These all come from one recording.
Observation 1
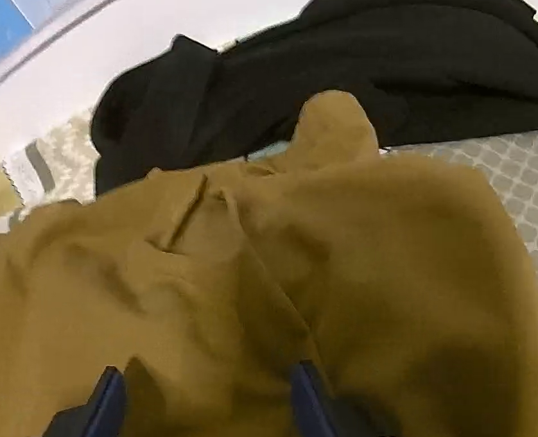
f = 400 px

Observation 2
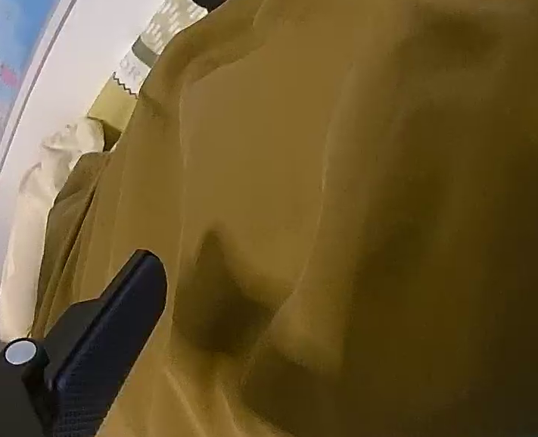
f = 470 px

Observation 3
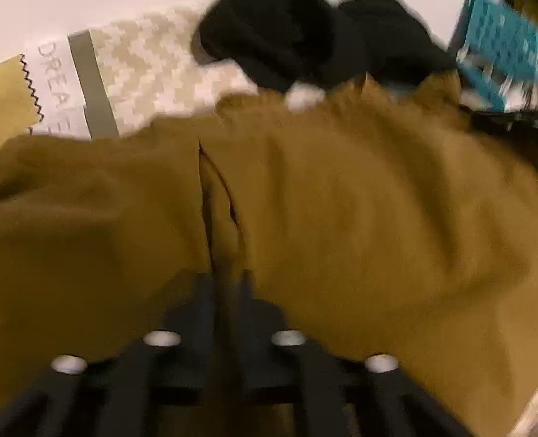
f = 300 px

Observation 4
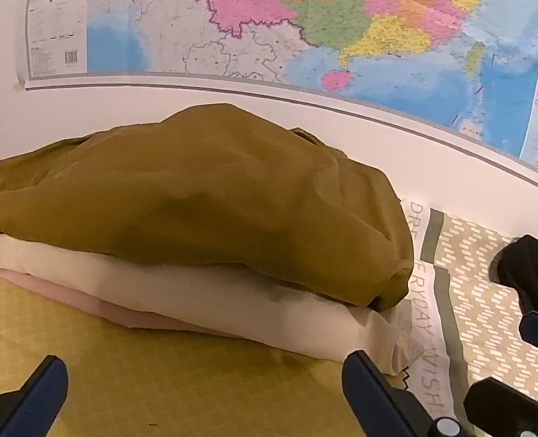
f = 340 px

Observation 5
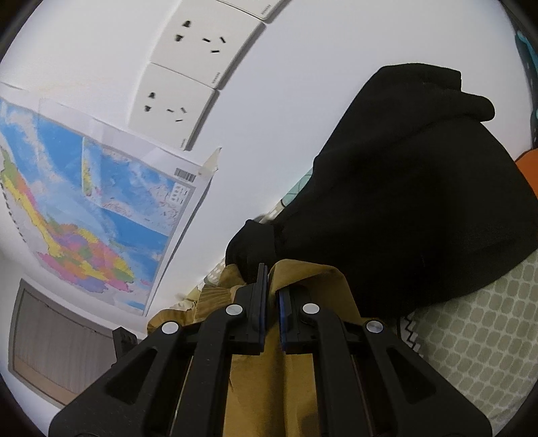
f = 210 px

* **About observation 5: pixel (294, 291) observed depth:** 9.9 cm
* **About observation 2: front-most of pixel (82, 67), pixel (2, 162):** pixel (82, 67)
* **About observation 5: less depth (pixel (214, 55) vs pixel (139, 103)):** pixel (214, 55)
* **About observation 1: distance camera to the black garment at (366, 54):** 22.6 cm
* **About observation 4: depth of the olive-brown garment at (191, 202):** 23.5 cm
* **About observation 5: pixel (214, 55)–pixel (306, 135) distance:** 14.5 cm
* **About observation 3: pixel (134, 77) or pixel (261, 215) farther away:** pixel (134, 77)
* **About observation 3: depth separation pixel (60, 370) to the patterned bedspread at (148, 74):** 20.1 cm
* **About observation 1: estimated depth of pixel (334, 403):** 9.1 cm
